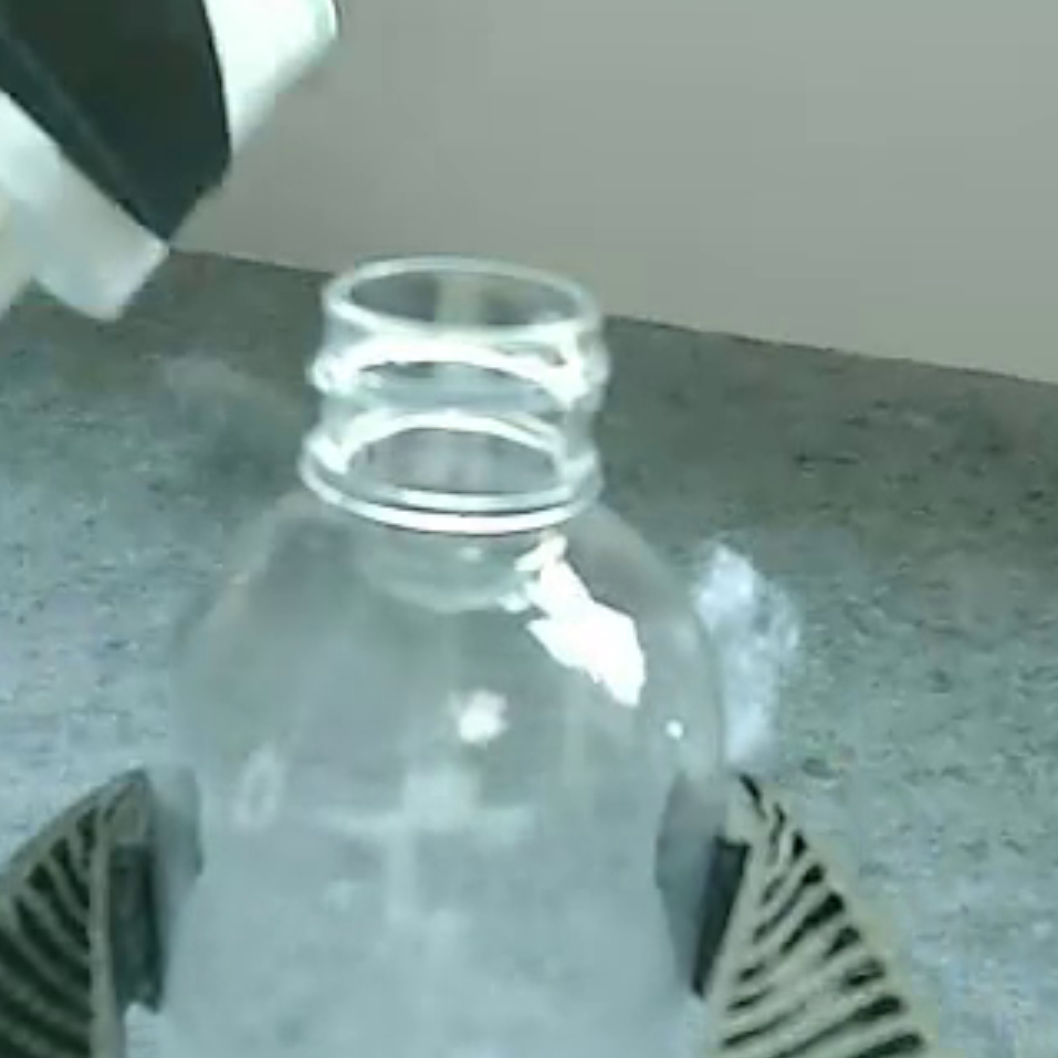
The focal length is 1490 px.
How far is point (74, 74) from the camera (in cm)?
11.6
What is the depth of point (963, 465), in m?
0.39
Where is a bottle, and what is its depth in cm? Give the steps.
Location: (452, 708)
Edge pixels: (177, 780), (671, 800)
Span in the image = sqrt((671 - 177)**2 + (800 - 780)**2) = 494 px
Real span ~ 3.6 cm
Distance = focal length * real span / span in the image = 1490 * 3.6 / 494 = 10.9 cm
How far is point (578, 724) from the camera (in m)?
0.11
